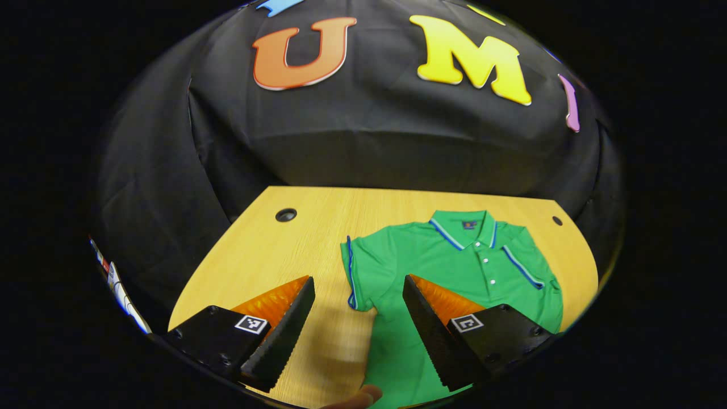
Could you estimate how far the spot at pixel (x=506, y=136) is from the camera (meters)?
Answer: 0.322 meters
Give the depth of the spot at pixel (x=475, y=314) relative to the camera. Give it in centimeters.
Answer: 6.8 centimeters
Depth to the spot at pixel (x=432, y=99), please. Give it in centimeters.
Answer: 31.6 centimeters
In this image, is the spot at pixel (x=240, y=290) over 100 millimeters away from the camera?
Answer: yes
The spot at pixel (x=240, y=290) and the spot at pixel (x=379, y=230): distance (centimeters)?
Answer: 28.3 centimeters
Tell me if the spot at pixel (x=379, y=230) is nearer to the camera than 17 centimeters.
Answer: no
